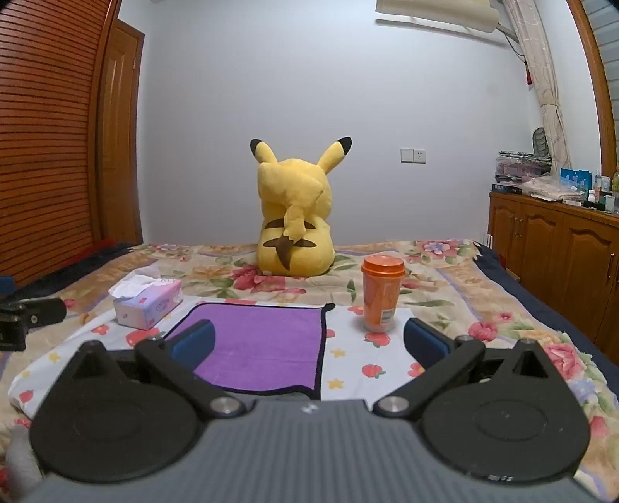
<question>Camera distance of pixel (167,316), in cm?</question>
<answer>55 cm</answer>
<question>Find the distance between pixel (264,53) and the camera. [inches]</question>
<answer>62 in</answer>
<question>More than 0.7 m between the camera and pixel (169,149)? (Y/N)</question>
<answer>Y</answer>
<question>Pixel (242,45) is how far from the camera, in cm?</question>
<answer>155 cm</answer>
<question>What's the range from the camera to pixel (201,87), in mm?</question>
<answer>1645 mm</answer>
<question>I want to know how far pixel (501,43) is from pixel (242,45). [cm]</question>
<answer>194 cm</answer>
